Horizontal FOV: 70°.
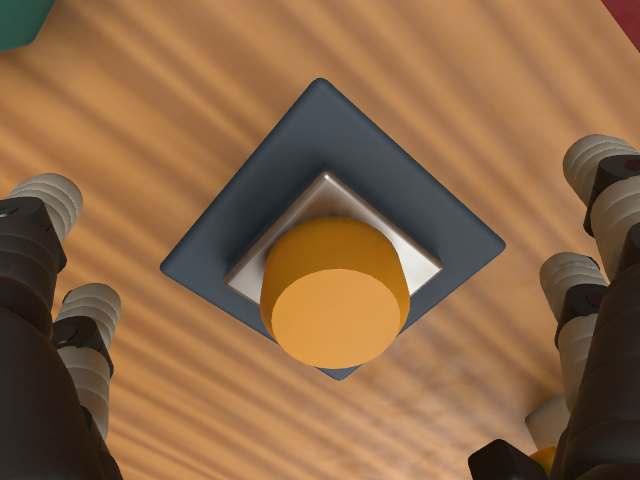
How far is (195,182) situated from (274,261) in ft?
0.211

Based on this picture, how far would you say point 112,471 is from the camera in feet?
0.298

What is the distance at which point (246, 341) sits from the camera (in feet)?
1.000

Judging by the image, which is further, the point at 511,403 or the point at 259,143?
the point at 511,403

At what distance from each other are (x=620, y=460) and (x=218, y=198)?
227 mm

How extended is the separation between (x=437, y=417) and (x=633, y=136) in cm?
22.8

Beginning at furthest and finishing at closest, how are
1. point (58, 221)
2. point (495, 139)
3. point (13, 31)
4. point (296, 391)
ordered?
point (296, 391), point (495, 139), point (13, 31), point (58, 221)

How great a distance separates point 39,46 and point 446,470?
0.400 m

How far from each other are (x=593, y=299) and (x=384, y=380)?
0.224 meters

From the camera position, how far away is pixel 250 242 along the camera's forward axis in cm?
25.6

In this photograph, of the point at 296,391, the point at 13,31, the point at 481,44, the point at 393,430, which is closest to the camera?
the point at 13,31

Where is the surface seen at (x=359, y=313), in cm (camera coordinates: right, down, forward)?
(1.9, 3.5, 22.0)

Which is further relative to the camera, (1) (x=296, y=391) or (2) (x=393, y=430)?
(2) (x=393, y=430)

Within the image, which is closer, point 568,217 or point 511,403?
point 568,217

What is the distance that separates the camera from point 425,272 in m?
0.255

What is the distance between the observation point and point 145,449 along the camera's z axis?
1.180ft

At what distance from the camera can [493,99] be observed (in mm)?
227

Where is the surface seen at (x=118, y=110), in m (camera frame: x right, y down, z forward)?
(-0.099, -0.064, 0.227)

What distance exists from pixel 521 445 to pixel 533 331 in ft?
0.393

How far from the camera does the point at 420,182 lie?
24.6 cm

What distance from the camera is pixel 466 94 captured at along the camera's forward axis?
22.6 centimetres

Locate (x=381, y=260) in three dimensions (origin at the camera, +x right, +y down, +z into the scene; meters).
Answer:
(0.029, 0.010, 0.216)

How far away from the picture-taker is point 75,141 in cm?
23.5
